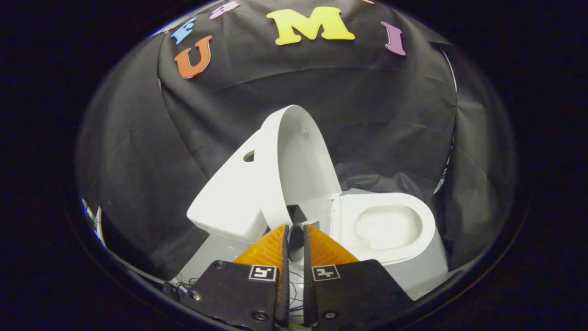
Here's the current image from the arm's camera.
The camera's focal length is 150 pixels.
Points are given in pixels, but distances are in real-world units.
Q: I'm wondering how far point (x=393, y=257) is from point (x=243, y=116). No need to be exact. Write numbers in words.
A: ninety-seven centimetres
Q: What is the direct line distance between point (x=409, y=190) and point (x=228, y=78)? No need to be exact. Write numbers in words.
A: one hundred forty-eight centimetres
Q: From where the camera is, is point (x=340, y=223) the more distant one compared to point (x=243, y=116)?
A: nope
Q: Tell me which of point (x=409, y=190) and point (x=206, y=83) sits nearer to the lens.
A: point (x=206, y=83)
